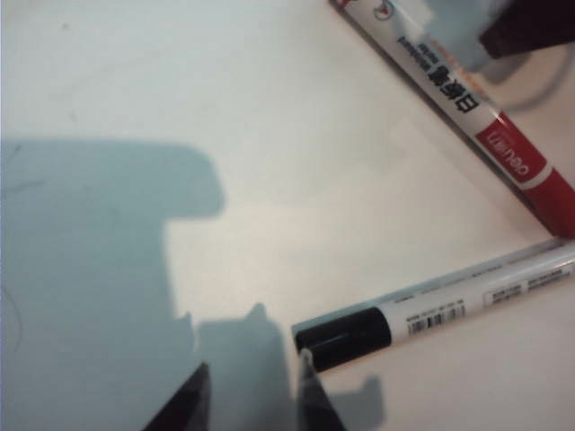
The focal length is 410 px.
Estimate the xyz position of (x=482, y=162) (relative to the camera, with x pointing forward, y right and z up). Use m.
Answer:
(0.174, 0.079, 0.023)

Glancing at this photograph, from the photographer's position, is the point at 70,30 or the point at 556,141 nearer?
the point at 70,30

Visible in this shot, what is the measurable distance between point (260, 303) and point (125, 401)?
5.4 centimetres

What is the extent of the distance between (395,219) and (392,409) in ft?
0.237

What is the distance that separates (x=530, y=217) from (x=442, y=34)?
3.43 inches

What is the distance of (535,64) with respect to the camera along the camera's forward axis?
0.184 m

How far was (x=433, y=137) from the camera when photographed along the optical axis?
169mm

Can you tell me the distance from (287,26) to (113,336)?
0.127 m

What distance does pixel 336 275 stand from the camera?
15.5 centimetres

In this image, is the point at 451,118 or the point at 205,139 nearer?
the point at 205,139

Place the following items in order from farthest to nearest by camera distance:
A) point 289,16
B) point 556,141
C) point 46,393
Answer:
1. point 556,141
2. point 289,16
3. point 46,393

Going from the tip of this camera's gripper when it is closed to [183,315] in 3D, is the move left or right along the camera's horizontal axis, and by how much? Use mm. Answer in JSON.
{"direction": "left", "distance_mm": 29}

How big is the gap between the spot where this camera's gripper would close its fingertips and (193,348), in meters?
0.053

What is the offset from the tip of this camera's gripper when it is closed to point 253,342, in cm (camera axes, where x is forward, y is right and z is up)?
(5.1, -0.5, -0.7)

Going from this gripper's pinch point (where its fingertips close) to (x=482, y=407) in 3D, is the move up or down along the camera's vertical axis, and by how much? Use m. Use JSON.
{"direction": "down", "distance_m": 0.039}

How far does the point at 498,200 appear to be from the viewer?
0.572 feet

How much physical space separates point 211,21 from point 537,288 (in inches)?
6.31

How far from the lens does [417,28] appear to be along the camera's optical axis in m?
0.159

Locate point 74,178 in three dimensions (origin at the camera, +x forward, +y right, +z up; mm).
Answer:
(135, -73, 13)

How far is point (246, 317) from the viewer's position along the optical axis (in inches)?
5.73

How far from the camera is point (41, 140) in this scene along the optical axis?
13.3 cm

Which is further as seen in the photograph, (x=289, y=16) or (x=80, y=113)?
(x=289, y=16)

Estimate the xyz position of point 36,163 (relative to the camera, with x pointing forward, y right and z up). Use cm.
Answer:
(13.2, -8.4, 1.7)

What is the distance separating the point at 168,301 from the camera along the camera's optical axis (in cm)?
14.0

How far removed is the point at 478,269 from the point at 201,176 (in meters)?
0.118

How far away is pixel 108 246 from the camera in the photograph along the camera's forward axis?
13.6 centimetres

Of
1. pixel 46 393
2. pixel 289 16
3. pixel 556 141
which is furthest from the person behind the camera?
pixel 556 141
